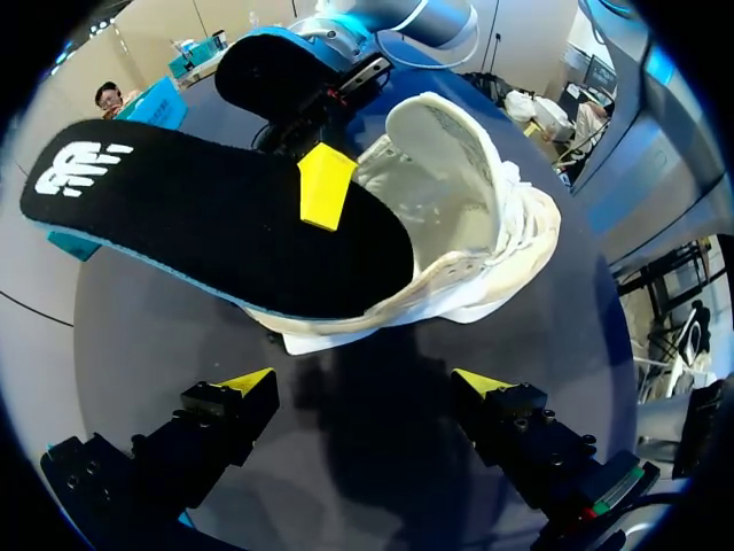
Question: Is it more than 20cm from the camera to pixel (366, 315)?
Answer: No

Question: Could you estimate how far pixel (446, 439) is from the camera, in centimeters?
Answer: 16.9cm or so.

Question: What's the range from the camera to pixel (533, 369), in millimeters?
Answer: 182mm from the camera.

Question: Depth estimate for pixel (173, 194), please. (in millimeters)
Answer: Somewhere near 64mm.

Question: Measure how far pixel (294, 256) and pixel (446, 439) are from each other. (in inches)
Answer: It's about 7.5in.

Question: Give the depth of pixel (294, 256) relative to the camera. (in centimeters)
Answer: It's about 9.7cm away.

